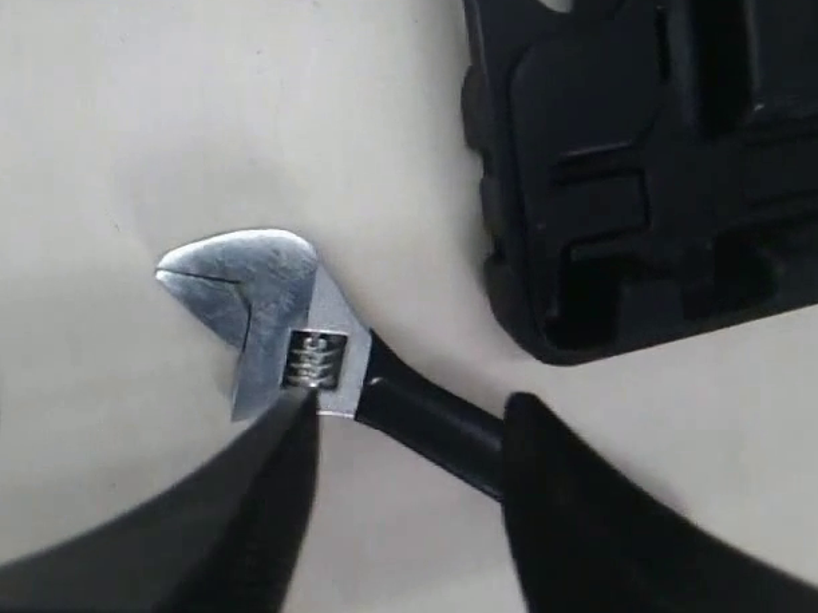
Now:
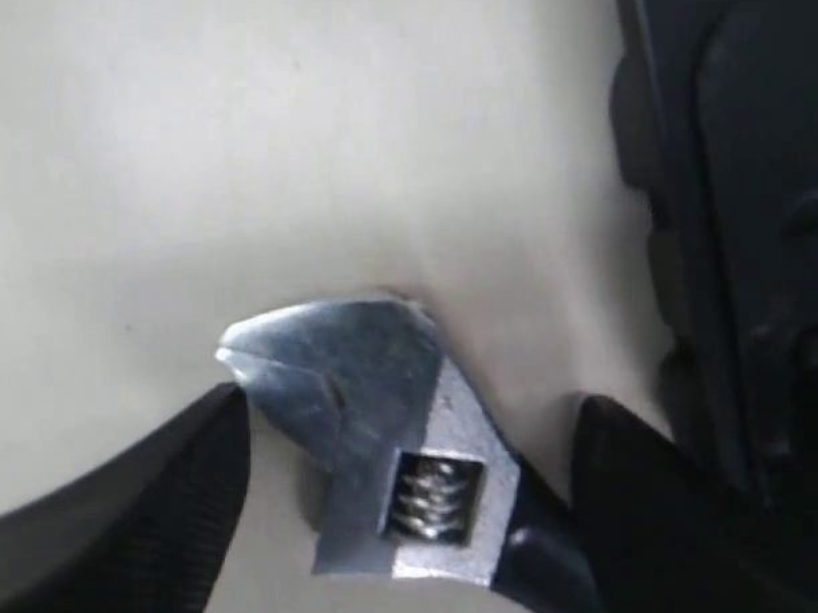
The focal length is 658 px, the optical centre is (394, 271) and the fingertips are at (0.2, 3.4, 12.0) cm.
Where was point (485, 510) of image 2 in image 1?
[349, 367]
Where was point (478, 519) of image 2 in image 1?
[345, 373]
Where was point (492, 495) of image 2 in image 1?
[353, 356]
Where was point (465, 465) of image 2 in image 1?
[334, 338]
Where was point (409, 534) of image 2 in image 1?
[298, 387]
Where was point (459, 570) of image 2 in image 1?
[333, 409]
